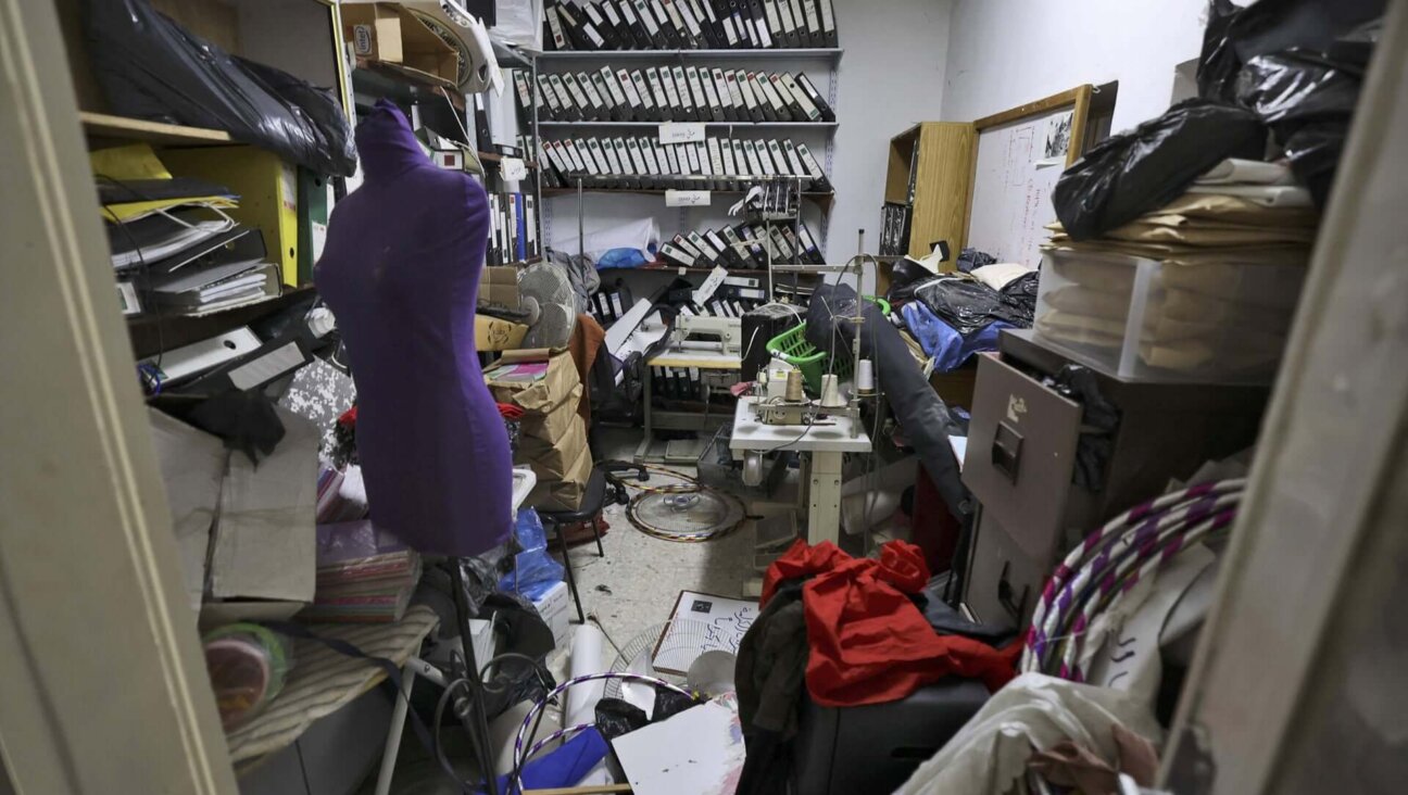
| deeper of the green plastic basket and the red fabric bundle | The green plastic basket. |
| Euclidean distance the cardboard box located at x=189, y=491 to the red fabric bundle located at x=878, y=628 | 1.13 m. |
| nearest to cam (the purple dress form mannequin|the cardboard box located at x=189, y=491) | The cardboard box. |
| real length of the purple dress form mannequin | 0.84 m. |
